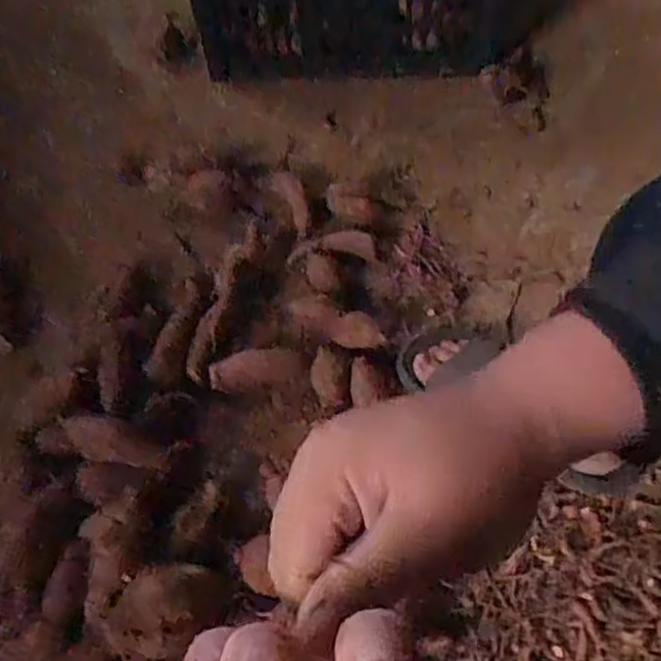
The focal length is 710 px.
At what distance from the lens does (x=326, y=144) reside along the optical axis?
4.173 feet

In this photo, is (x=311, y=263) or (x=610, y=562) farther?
(x=311, y=263)

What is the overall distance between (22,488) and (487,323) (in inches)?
24.64

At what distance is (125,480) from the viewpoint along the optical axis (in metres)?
0.806

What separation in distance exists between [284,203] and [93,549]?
1.840 ft

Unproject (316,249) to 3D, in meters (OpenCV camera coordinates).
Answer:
(-0.021, -0.117, 1.021)

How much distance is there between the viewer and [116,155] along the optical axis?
1.138m

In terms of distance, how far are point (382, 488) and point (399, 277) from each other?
0.785 metres

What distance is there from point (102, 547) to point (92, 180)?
62.6 centimetres

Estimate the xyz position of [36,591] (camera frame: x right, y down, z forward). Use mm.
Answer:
(-322, 285, 779)

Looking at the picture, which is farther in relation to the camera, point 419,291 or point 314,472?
point 419,291

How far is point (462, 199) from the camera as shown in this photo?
111.7 cm

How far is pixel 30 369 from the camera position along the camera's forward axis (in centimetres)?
101.8

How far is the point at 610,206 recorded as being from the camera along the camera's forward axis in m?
1.073

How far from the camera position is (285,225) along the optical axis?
108.3 centimetres

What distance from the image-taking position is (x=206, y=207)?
1.129 m

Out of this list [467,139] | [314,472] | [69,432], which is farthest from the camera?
[467,139]

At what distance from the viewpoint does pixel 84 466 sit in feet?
2.686

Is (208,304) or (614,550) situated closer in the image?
(614,550)

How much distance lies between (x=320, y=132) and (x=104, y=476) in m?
0.741

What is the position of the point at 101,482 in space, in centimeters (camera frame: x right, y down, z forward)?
(-26.0, 17.3, 80.5)

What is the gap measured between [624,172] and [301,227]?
1.749 feet

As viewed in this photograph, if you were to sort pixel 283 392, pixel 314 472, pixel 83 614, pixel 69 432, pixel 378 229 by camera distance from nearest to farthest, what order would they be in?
pixel 314 472 → pixel 83 614 → pixel 69 432 → pixel 283 392 → pixel 378 229
